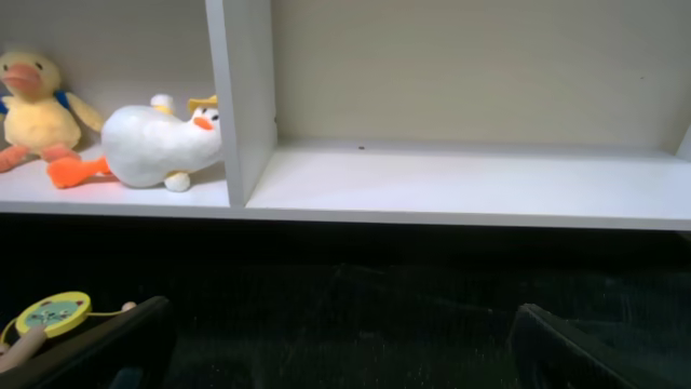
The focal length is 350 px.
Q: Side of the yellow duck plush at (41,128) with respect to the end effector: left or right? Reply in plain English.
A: With respect to the fingers, the yellow duck plush at (41,128) is located on the left.
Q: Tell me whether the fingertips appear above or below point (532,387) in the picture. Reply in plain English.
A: The fingertips appear above point (532,387) in the picture.
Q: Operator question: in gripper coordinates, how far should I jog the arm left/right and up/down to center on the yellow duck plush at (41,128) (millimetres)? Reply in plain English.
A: In the gripper's own frame, pointing the fingers straight at the yellow duck plush at (41,128) calls for a shift of 324 millimetres to the left and 37 millimetres down.
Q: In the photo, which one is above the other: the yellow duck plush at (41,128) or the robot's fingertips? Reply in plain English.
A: In the photo, the yellow duck plush at (41,128) is above the robot's fingertips.
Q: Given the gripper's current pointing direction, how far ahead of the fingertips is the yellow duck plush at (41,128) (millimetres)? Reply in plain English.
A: The remaining forward travel before the fingers are even with the yellow duck plush at (41,128) is 281 millimetres.
